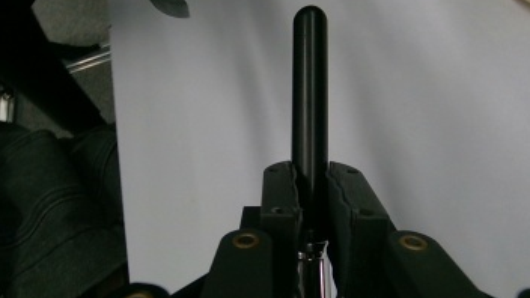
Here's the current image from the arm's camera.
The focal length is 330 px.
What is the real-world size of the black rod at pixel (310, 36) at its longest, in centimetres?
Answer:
around 6.1 centimetres
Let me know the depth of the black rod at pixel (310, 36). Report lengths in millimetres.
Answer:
I'd estimate 90 millimetres.
